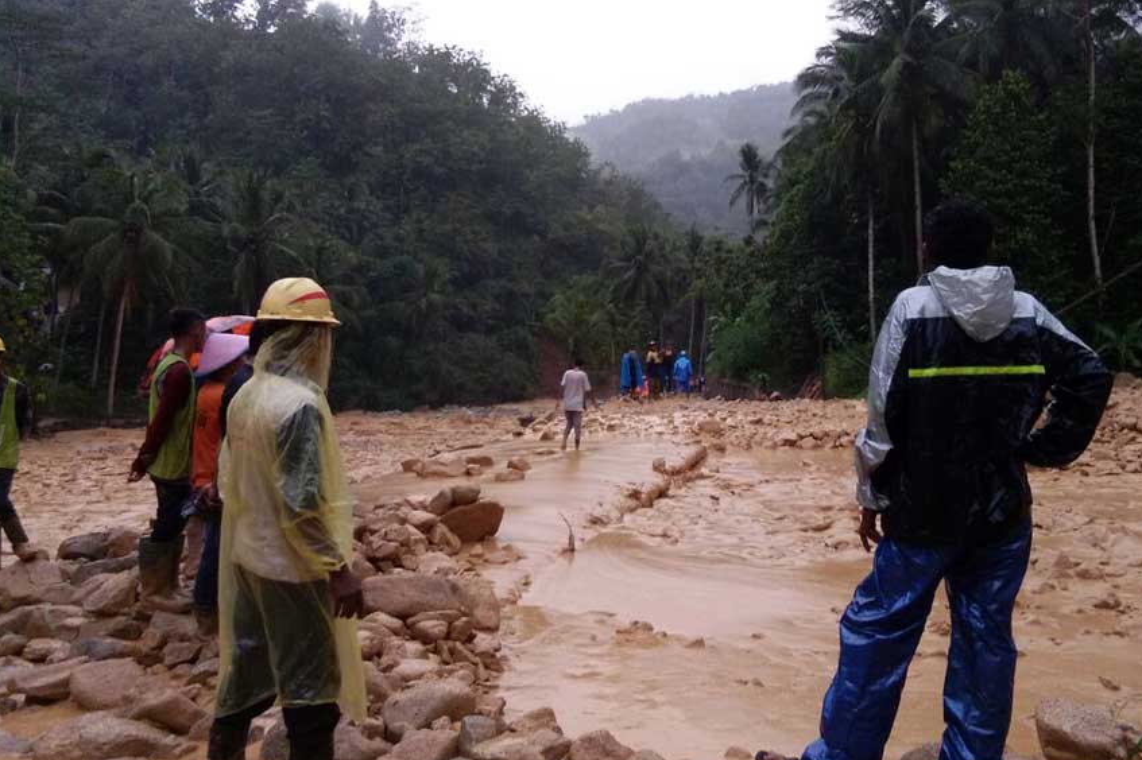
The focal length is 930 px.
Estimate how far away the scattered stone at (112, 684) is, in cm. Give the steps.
Edges: (69, 687), (144, 681)
True span ≈ 30.1 cm
Span in pixels = sqrt((144 - 69)^2 + (687 - 681)^2) = 75 px
Distance = focal length * true span / span in pixels = 930 * 30.1 / 75 = 373.2 cm
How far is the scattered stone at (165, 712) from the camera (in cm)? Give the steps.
Edges: (126, 710), (205, 716)
True span ≈ 28.4 cm
Span in pixels = sqrt((205 - 126)^2 + (716 - 710)^2) = 79 px
Distance = focal length * true span / span in pixels = 930 * 28.4 / 79 = 334.3 cm
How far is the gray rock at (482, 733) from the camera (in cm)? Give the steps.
Edges: (459, 750), (501, 721)
True span ≈ 16.7 cm
Span in pixels = sqrt((501 - 459)^2 + (750 - 721)^2) = 51 px
Distance = focal length * true span / span in pixels = 930 * 16.7 / 51 = 304.5 cm
